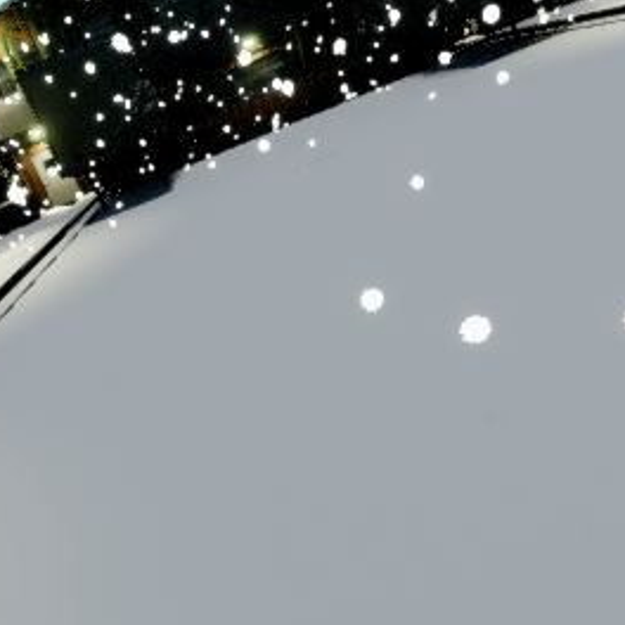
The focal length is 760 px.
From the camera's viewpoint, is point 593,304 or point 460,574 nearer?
point 460,574

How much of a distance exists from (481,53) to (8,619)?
1034 inches

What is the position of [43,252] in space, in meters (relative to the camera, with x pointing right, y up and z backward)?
(-6.56, 1.37, -18.62)

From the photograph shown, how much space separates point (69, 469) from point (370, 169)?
906cm

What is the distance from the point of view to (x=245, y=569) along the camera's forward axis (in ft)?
11.3

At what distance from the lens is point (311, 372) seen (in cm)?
553

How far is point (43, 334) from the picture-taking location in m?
10.3

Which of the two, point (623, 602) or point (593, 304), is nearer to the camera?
point (623, 602)

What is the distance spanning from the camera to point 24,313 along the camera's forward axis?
12461 mm

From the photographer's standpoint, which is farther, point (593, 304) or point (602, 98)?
point (602, 98)

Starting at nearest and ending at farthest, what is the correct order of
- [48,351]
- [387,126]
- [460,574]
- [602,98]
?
1. [460,574]
2. [48,351]
3. [602,98]
4. [387,126]

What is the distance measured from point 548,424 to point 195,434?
2.46 metres

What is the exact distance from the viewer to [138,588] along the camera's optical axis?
359 cm

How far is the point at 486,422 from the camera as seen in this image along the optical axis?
157 inches

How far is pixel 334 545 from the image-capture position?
3.39 m

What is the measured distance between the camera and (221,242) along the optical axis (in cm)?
1198

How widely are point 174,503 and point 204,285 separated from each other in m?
5.49

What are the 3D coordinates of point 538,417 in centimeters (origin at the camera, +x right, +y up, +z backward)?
(114, -55, -387)

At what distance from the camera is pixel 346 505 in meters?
3.69

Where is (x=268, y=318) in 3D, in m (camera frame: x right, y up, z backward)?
(-0.43, -0.09, -7.25)

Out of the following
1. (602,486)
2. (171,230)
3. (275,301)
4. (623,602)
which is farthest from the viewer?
(171,230)

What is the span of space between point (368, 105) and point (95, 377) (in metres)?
19.1

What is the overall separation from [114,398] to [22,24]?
33.2 metres
